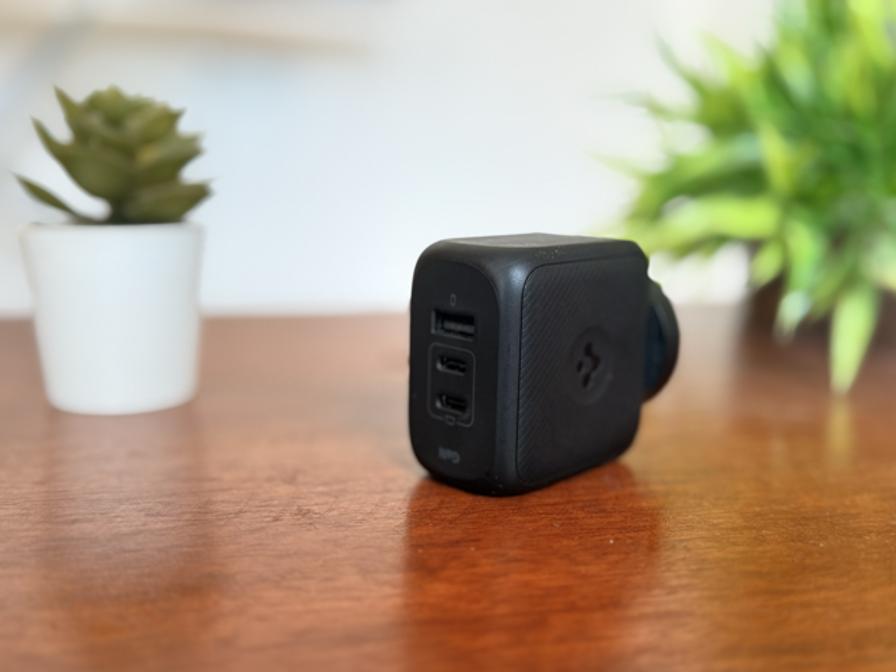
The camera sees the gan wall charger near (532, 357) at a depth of 0.313 meters.
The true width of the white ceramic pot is 0.059 meters.
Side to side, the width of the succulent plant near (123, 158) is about 0.058 meters.
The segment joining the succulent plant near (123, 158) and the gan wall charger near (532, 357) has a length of 0.153 meters.
